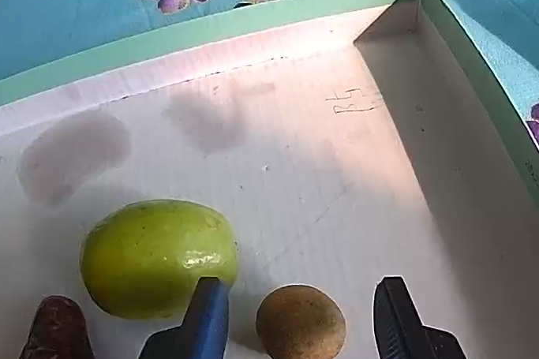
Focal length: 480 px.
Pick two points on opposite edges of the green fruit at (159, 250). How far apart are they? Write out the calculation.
Physical size ~ 3.6 cm
Edge pixels: (159, 200), (159, 317)
Apparent size = 317 - 200 = 117 px
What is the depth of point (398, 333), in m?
0.094
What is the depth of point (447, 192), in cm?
17.4
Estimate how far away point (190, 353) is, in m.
0.088
